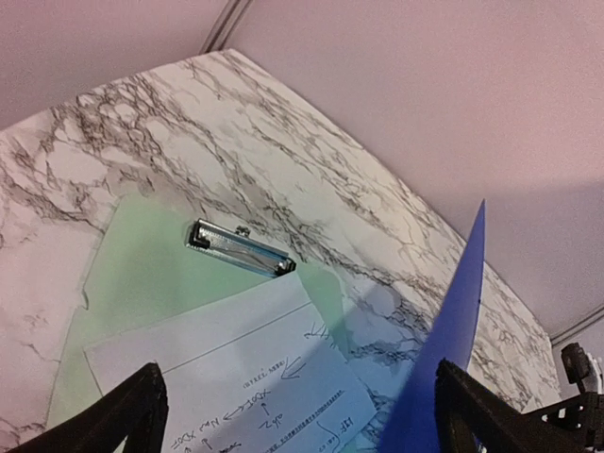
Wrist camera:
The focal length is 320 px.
Is pixel (244, 150) at less than 5.9 inches from the camera? Write 1 for yes and 0 for no.
0
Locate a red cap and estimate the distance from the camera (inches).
no red cap visible
Is pixel (232, 35) out past 40 inches from the camera? Write 1 for yes and 0 for no.
0
